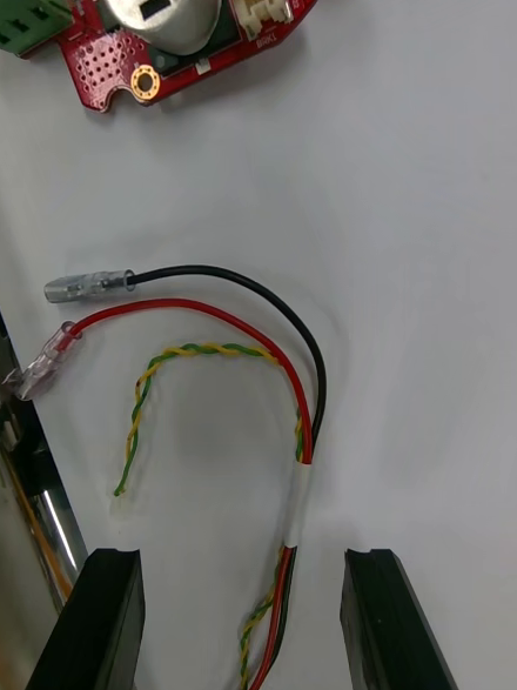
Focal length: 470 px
Operator: Need to know the nearer one: the board at [189, 27] or the point at [15, 395].
Robot: the board at [189, 27]
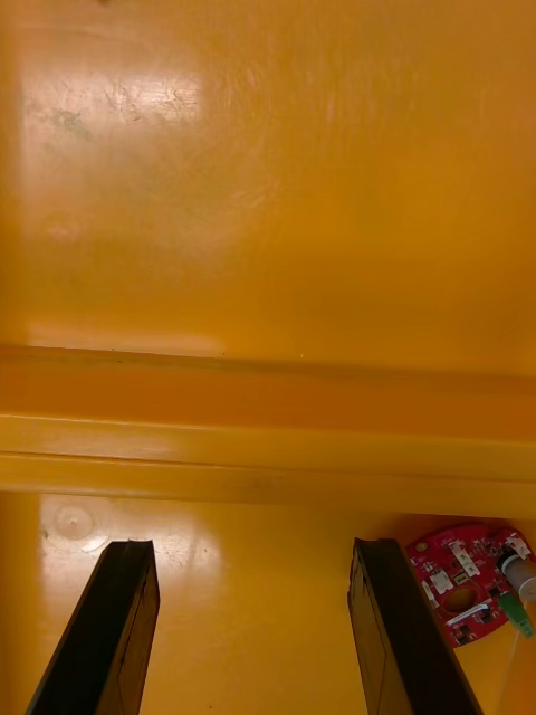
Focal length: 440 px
Operator: Need to know the nearer one: the point at [32, 303] or the point at [334, 636].
Robot: the point at [32, 303]
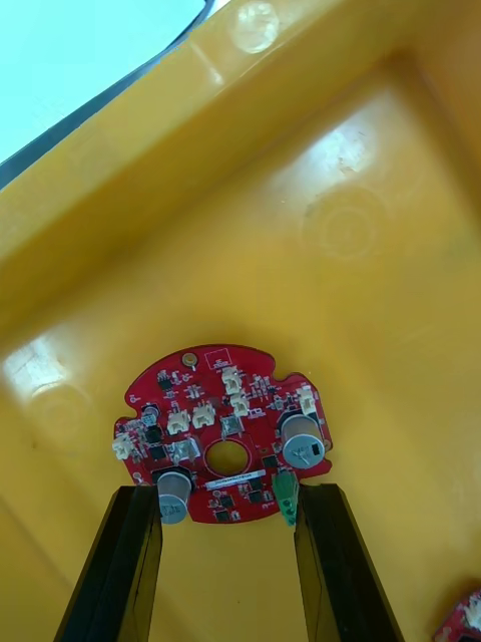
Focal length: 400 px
Operator: Need to know the nearer one: the point at [102, 151] or the board at [221, 433].
Robot: the point at [102, 151]
